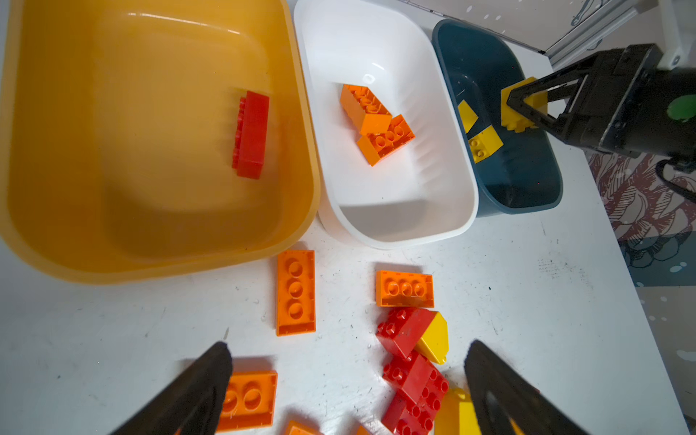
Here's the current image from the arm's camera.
### fingers to the plastic orange brick seen at column 295, row 261 how far
(in cm) Round it.
approx. 13 centimetres

### fingers to the adjoining white tub seen at column 404, row 203 how far
(in cm) Round it.
approx. 21 centimetres

### fingers to the yellow tub seen at column 129, row 201 how far
(in cm) Round it.
approx. 20 centimetres

